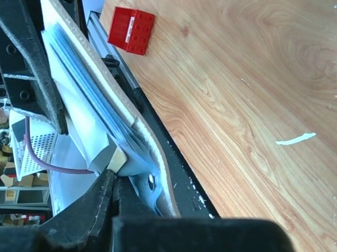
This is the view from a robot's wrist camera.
The credit cards @ (90, 133) sits 12.8 cm from the camera.
Relative to the gripper, the credit cards @ (90, 133) is on the left.
